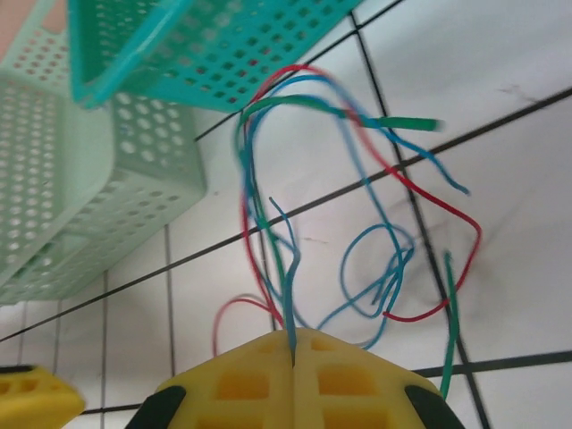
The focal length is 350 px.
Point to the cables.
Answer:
[289,290]

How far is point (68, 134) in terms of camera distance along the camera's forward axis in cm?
47.3

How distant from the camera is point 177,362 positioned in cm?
25.8

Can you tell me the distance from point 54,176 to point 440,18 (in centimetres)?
45.2

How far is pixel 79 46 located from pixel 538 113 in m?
0.25

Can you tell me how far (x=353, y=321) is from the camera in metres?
0.18

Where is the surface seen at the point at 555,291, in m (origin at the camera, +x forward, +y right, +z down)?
(0.137, 0.106, 0.029)

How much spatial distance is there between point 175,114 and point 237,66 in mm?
92

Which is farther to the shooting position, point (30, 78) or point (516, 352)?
point (30, 78)

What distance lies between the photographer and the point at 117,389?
0.30m

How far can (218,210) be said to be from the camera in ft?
0.87

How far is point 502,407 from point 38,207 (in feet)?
1.53

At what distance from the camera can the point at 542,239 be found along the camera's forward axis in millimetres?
143

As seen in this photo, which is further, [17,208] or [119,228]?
[17,208]

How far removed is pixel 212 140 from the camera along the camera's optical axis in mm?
287

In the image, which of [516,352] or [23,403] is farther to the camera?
[23,403]

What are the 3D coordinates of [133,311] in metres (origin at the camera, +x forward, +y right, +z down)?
(0.305, -0.132, 0.081)

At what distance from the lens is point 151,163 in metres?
0.24
